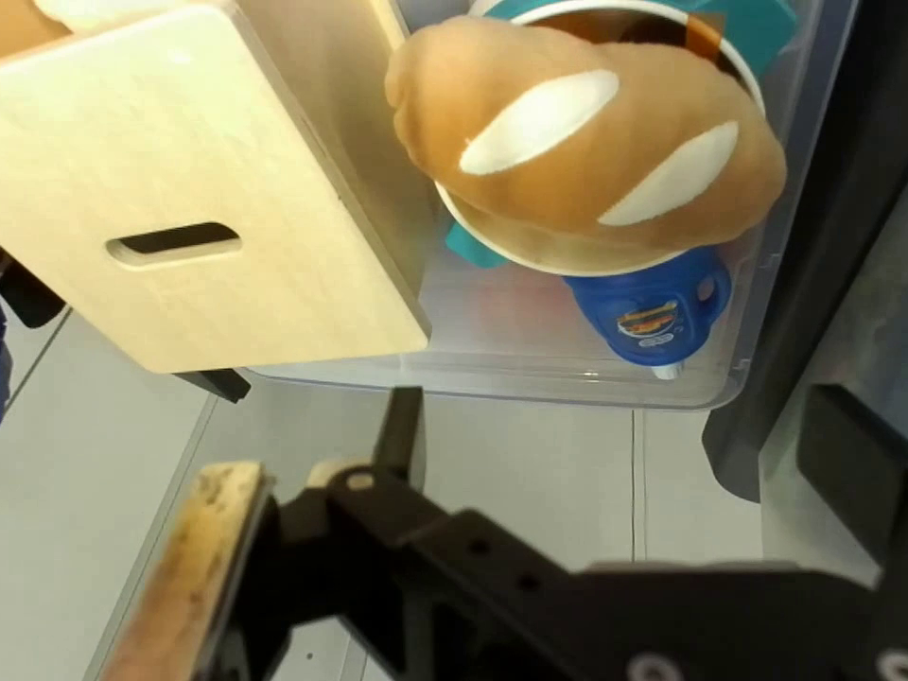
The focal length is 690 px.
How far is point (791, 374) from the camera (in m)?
0.520
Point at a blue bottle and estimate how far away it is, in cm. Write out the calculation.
Position in the image: (646, 310)
Opposite edges: (599, 332), (727, 304)
Apparent size = √((727 - 599)² + (332 - 304)²) = 131 px
Actual size ≈ 7.2 cm
Distance from the camera = focal length · actual size / apparent size = 690 · 7.2 / 131 = 37.9 cm
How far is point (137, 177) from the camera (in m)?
0.231
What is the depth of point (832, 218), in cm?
40.6
